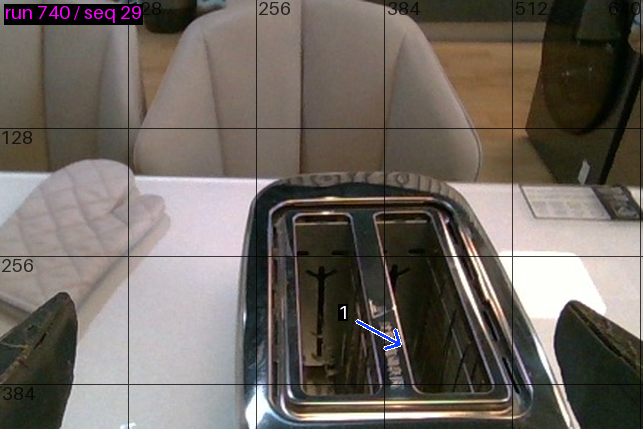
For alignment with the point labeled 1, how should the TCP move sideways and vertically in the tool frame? Just 5.9 centimetres to the right and 14.6 centimetres down.
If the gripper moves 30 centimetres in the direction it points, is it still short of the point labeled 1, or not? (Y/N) N
